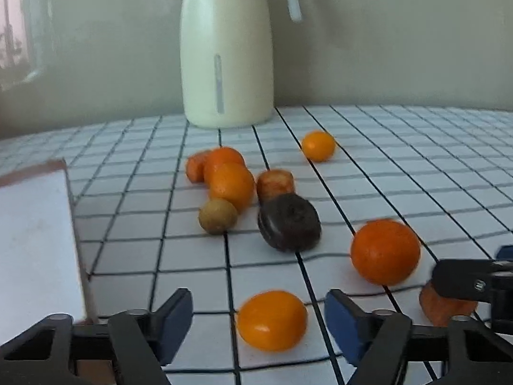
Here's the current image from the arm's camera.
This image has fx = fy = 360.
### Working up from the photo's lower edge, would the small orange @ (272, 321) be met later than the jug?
no

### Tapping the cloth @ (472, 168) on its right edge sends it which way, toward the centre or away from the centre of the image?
toward the centre

